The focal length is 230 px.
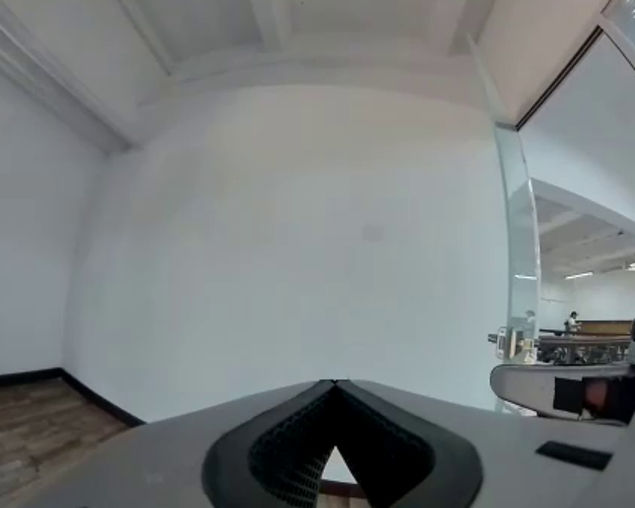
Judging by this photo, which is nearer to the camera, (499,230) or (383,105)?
(499,230)

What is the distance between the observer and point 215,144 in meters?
1.380

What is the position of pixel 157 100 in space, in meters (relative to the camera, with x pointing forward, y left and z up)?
(1.596, 1.396, 1.360)

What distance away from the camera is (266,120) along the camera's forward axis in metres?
1.384

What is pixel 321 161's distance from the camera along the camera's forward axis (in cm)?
127.4

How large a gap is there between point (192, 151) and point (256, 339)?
1.276 meters

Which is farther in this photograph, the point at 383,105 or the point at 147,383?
the point at 383,105

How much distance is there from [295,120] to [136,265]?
136.0 cm

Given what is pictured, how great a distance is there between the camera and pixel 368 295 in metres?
1.086

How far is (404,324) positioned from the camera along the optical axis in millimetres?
1038

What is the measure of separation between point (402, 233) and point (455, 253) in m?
0.307

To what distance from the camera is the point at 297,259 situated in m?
1.158

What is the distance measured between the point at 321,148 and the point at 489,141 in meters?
1.121

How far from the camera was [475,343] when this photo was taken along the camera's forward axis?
97.7 centimetres

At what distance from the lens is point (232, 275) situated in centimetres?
117.0

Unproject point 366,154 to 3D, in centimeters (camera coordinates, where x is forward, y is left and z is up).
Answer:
(125.9, -28.0, 57.8)

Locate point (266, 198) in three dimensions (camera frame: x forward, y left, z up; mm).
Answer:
(1251, 282, 309)

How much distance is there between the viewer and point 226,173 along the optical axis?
1318 mm

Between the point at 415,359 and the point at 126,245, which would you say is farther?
the point at 126,245

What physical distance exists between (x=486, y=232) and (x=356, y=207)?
2.463 feet

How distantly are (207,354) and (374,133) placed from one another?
157.9cm
